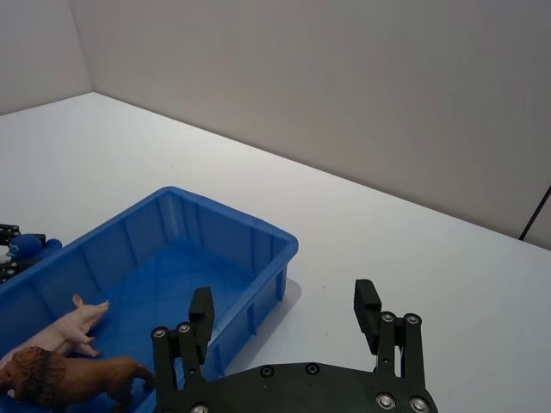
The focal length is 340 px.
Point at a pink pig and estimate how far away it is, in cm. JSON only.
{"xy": [59, 327], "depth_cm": 28.1}
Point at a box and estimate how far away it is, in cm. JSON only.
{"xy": [257, 231], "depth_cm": 33.9}
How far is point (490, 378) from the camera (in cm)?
29.2
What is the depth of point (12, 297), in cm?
27.2
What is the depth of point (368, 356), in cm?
30.5
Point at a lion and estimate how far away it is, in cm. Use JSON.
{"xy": [59, 379], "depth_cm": 22.1}
